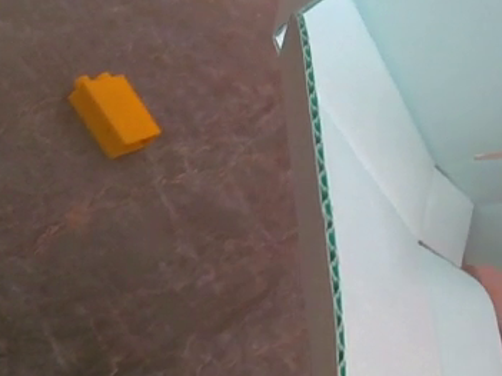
<question>To turn away from the little orange block near (106, 102), should the wrist camera pan left or right?
a) left
b) right</question>
<answer>b</answer>
<question>With pixel x increasing to the right, is the image centre's x minus the little orange block near (106, 102)'s x-coordinate negative or positive?
a) positive
b) negative</question>
<answer>a</answer>
